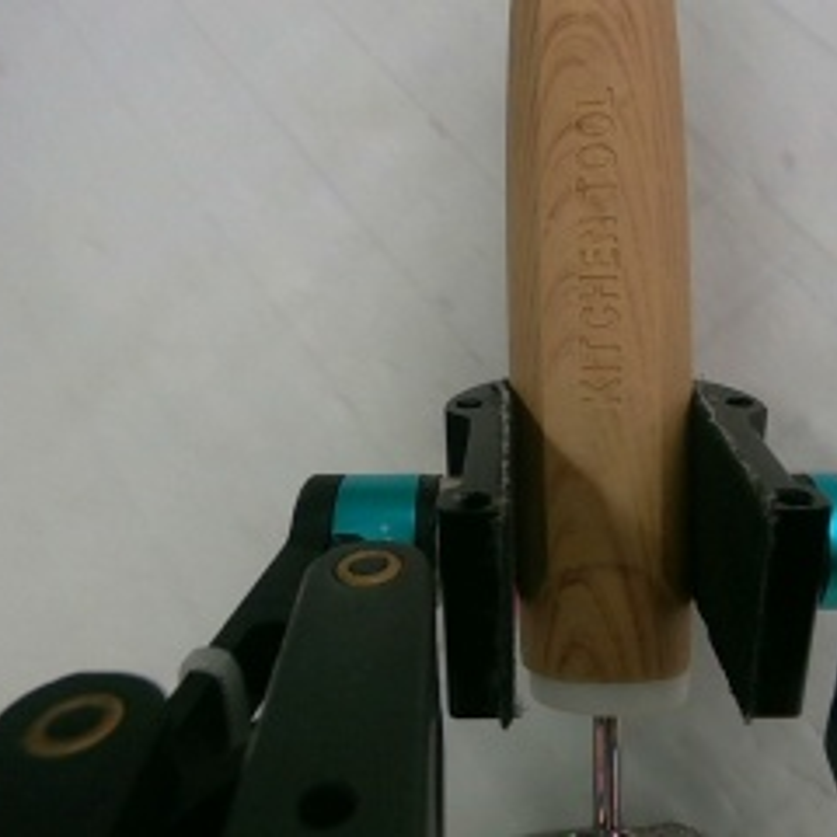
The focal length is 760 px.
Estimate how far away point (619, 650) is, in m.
0.085
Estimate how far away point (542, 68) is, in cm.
9.7
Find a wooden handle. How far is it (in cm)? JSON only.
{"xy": [598, 200], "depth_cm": 9.1}
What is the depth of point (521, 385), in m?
0.093
